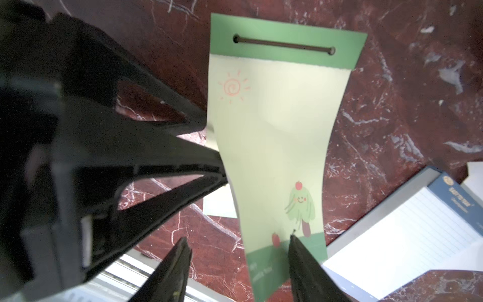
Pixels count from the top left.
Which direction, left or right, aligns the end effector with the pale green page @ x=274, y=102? It's right for the pale green page @ x=274, y=102.
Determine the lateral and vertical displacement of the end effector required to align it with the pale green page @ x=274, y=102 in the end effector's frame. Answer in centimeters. It's 2.6 centimeters right and 6.0 centimeters up in the gripper's frame.
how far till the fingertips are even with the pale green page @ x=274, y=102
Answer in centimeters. 6.4 centimeters or so.
